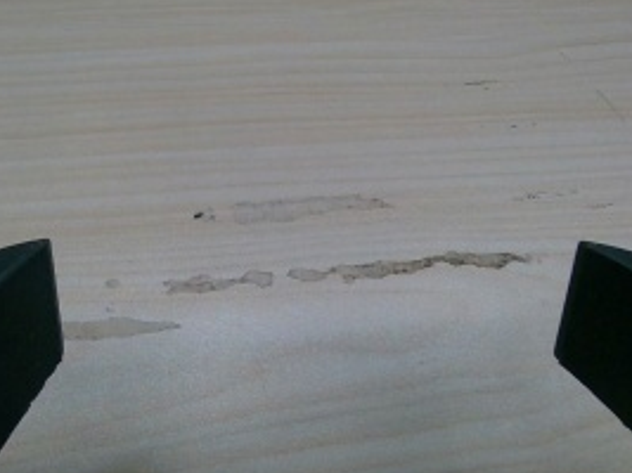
depth from camera for point (169, 405)
Report lengths in meters.
0.118
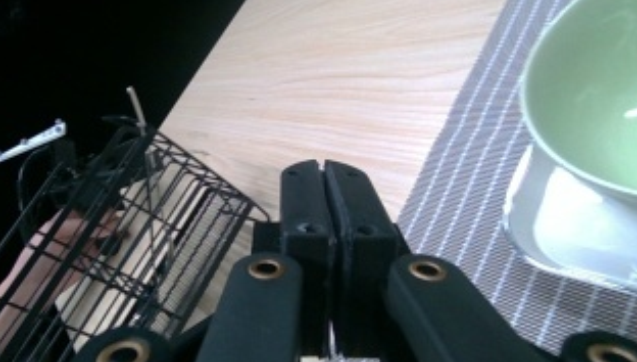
depth from camera for point (356, 340)
Report lengths in meters.
0.082
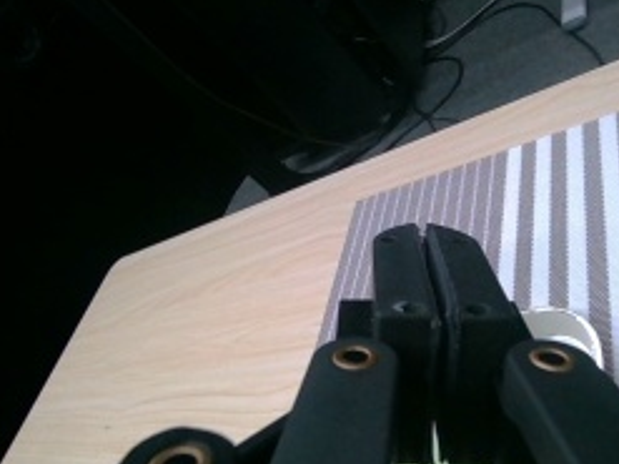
depth from camera for point (48, 282)
Report lengths in meters.
1.383
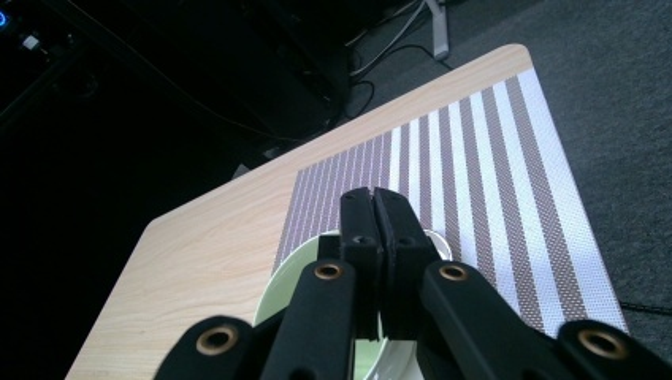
depth from camera for point (111, 325)
Report lengths in meters.
0.609
